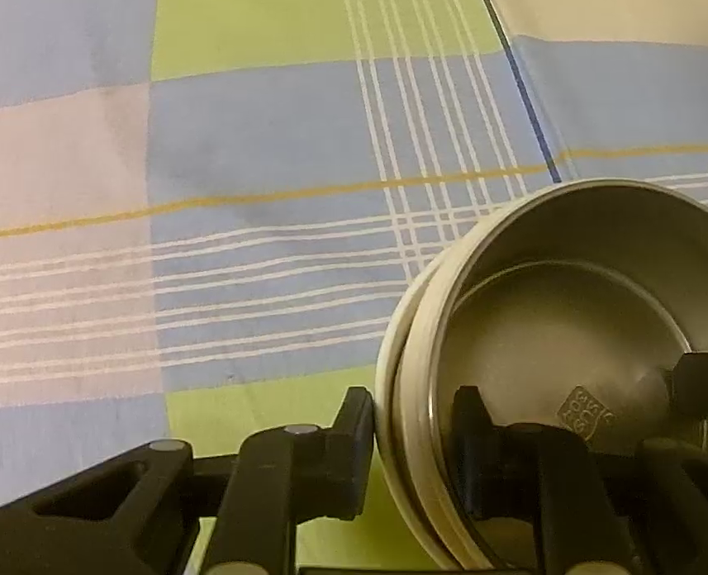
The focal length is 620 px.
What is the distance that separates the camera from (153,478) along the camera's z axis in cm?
8.8

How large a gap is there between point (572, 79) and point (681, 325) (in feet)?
0.528

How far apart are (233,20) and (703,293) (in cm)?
25.1

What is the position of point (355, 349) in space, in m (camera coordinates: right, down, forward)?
(0.000, 0.023, 0.233)

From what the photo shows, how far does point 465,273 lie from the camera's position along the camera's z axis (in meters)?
0.135

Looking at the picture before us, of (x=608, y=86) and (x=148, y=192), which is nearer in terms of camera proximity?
(x=148, y=192)

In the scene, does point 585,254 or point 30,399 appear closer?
point 585,254

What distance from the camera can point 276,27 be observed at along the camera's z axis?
290 mm

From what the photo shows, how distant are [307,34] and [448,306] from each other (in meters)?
0.207

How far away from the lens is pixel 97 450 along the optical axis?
21.3 cm

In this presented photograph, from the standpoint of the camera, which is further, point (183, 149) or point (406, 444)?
point (183, 149)

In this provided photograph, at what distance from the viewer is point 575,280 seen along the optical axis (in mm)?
179

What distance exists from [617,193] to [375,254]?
0.115 m

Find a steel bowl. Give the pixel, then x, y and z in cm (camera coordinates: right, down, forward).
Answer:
[558, 325], at (6.2, 1.2, 18.0)

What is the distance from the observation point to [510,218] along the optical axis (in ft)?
0.468

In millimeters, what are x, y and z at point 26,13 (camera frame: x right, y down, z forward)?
(-189, -149, 287)

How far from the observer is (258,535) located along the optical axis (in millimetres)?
72

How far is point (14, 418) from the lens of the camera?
0.704ft
